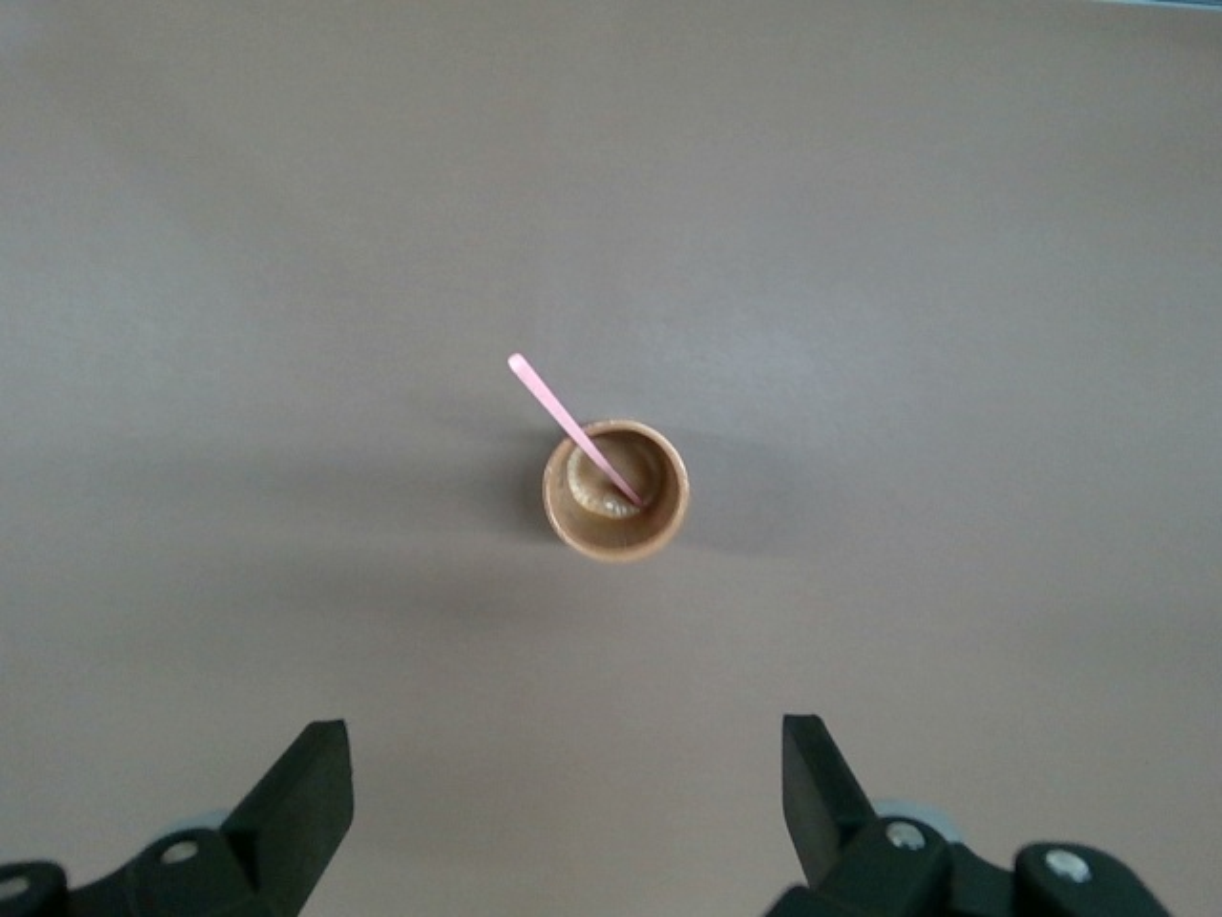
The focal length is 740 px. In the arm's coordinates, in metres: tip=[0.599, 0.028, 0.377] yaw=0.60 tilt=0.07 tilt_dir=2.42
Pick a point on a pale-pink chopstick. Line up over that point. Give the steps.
Pale-pink chopstick: at (575, 430)
Going straight down, the gripper lands at: (601, 539)
Offset right in the image ≈ -0.014 m
Offset up in the image ≈ 0.065 m
Image right, in the arm's axes = (cos(yaw), sin(yaw)) = (cos(0.60), sin(0.60)) = (0.825, 0.565)
Image up, in the arm's axes = (-sin(yaw), cos(yaw)) = (-0.565, 0.825)
Move = offset right * image right + offset up * image up = -0.014 * (0.825, 0.565) + 0.065 * (-0.565, 0.825) = (-0.048, 0.046) m
New position = tip + move = (0.599, 0.028) + (-0.048, 0.046) = (0.551, 0.074) m
Length of the move = sqrt((-0.048)^2 + 0.046^2) = 0.066 m
Already lined up (within 0.02 m)? 0.066 >= 0.02, so no
